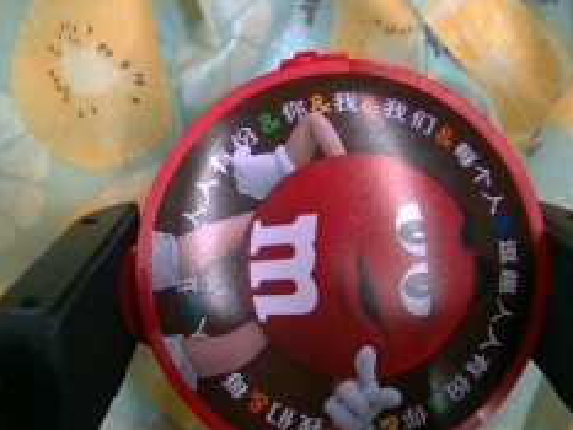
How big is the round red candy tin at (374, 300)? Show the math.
Physical span ≈ 6.2 cm
Edges: (195, 121), (487, 413)
Apparent span = √((487 - 195)² + (413 - 121)²) = 413 px
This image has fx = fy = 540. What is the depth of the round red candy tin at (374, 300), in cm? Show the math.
Depth = focal length · physical span / apparent span = 540 · 6.2 / 413 = 8.1 cm
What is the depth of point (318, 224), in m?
0.08
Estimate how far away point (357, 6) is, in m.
0.14
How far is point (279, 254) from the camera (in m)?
0.08
